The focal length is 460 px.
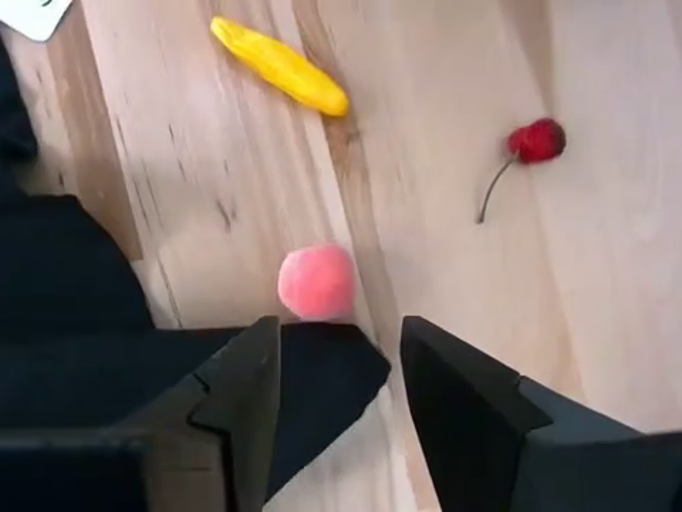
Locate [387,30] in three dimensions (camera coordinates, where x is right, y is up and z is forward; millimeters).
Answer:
(20, 102, 210)

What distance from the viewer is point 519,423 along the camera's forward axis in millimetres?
62

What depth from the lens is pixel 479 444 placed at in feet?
0.233

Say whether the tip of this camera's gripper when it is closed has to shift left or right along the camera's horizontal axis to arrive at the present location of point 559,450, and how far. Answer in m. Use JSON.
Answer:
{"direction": "right", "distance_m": 0.023}

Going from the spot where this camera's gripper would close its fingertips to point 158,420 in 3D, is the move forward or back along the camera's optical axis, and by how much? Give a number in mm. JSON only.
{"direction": "back", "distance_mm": 52}

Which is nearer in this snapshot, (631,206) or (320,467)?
(320,467)

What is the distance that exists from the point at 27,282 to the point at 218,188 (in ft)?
0.276

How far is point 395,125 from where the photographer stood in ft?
0.689

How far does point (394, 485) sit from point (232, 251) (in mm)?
127

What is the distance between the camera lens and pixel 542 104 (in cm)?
22.2

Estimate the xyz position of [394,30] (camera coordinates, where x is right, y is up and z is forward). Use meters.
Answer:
(0.024, 0.102, 0.211)

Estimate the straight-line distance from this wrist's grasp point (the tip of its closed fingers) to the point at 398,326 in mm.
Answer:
102

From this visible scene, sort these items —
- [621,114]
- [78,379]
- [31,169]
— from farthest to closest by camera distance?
[621,114], [31,169], [78,379]

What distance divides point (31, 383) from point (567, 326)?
226 millimetres

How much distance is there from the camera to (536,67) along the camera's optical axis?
222 millimetres

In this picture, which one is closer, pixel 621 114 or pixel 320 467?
pixel 320 467

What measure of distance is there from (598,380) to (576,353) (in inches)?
0.68

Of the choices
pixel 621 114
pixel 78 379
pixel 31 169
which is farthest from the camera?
pixel 621 114

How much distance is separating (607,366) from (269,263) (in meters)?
0.166

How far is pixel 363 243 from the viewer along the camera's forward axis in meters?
0.206

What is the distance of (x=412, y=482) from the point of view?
20.8 centimetres

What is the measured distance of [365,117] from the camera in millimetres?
208

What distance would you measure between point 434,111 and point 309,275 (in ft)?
0.315

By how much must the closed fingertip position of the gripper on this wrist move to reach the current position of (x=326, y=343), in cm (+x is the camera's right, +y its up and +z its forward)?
(-0.8, -1.5, 7.5)

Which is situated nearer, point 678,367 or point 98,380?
point 98,380

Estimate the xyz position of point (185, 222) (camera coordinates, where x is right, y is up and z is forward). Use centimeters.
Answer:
(-6.7, 1.4, 19.3)

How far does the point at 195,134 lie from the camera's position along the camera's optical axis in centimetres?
19.5
